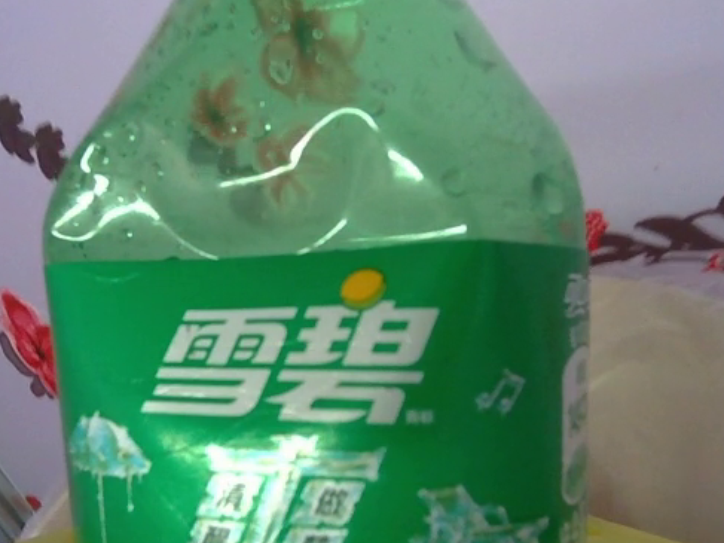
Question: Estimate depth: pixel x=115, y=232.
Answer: 63 mm

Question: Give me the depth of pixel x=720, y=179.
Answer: 243 mm

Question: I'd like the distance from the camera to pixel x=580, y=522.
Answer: 65 mm

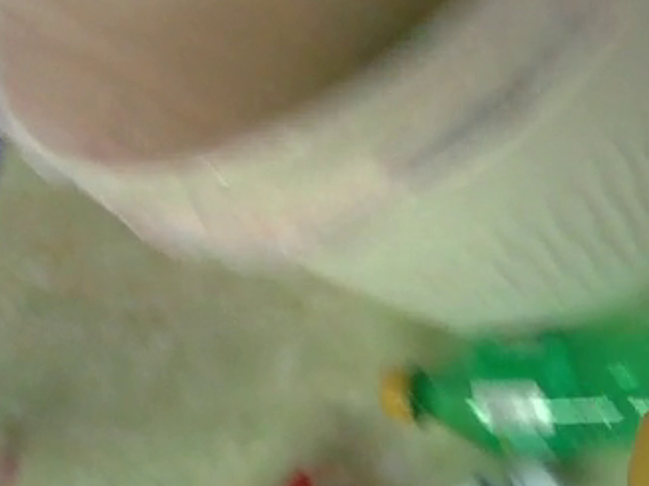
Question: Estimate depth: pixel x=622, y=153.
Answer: 279 mm

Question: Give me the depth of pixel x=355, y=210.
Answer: 229 mm

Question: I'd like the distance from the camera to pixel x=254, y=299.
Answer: 560 mm

